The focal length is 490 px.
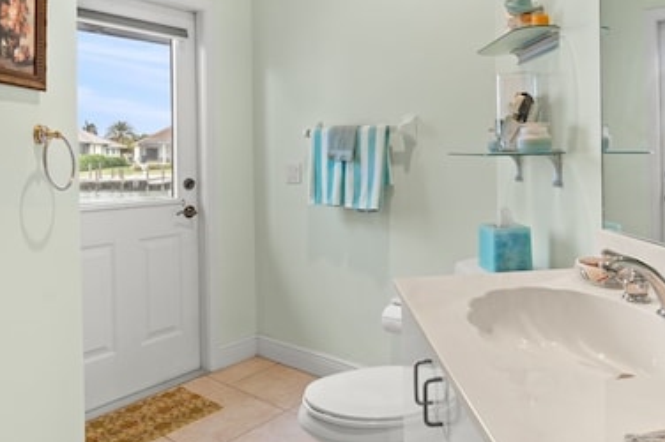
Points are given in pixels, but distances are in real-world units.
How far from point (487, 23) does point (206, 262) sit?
189 cm

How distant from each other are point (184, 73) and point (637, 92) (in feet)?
7.30

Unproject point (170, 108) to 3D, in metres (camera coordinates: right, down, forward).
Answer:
(-0.84, -0.61, 2.66)

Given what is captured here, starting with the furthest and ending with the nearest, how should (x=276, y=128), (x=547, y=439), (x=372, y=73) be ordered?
(x=276, y=128) → (x=372, y=73) → (x=547, y=439)

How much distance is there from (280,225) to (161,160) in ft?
2.32

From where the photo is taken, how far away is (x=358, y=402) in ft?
4.93

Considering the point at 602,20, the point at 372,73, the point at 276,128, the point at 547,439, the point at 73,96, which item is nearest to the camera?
the point at 547,439

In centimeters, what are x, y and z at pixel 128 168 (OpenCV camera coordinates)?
(-100, -27, 254)

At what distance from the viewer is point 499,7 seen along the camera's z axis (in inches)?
70.4

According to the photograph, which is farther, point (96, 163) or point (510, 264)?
point (96, 163)

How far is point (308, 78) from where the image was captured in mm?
2545

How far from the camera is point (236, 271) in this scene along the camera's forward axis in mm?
2888

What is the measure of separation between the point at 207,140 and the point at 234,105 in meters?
0.26

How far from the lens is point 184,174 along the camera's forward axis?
107 inches

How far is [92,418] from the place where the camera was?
2.45 metres

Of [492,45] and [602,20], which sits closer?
[602,20]

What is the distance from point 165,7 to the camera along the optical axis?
8.28 feet

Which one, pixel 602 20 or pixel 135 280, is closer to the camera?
pixel 602 20

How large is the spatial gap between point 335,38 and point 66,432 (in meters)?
1.88

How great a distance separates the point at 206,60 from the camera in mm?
2630

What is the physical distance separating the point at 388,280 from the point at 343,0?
1.38 m

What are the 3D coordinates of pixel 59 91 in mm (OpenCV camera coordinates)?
(-767, -376, 1450)

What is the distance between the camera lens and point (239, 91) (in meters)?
2.79
